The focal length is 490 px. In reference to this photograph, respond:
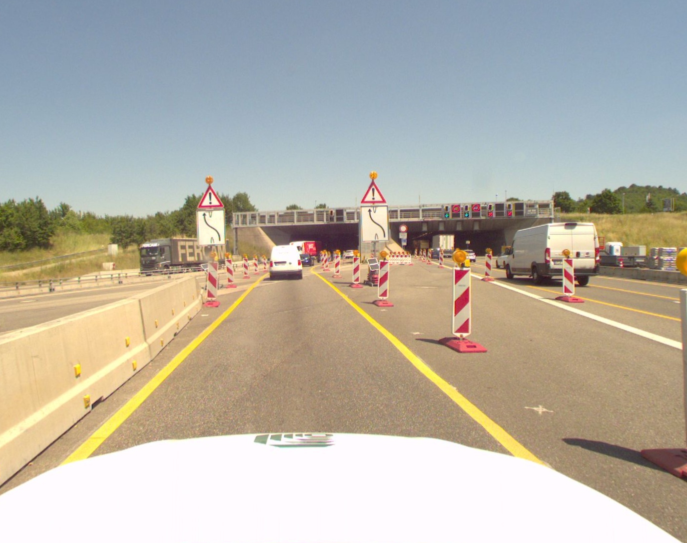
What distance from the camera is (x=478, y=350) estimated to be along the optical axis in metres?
7.75

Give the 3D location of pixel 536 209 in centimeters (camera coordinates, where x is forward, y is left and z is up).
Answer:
(8044, -2980, 972)

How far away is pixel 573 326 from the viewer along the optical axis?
10.5m

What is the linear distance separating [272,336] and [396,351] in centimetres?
243

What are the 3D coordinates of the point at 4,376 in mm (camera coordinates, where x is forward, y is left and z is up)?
(3279, 2458, -752)

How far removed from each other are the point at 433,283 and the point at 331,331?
14076mm

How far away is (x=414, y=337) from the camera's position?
898 cm

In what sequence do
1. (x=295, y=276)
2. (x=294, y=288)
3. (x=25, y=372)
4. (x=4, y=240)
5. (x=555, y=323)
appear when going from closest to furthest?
(x=25, y=372) < (x=555, y=323) < (x=294, y=288) < (x=295, y=276) < (x=4, y=240)

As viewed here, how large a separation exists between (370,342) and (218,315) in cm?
475

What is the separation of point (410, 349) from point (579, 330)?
4.07 metres

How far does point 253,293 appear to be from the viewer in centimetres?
1793

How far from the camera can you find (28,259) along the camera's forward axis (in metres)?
63.2

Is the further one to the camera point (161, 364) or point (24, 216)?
point (24, 216)

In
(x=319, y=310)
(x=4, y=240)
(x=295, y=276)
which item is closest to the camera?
(x=319, y=310)

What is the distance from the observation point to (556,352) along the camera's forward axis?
778 centimetres

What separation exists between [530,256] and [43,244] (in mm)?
71821

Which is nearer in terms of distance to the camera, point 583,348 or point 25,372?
point 25,372

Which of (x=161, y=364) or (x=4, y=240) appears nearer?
(x=161, y=364)

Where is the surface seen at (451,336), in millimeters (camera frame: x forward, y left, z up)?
(8962, -1843, -1125)

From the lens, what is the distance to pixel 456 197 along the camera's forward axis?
81908 mm

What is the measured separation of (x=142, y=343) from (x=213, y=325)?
376 cm

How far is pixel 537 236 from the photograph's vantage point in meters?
21.8

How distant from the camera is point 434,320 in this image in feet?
36.4
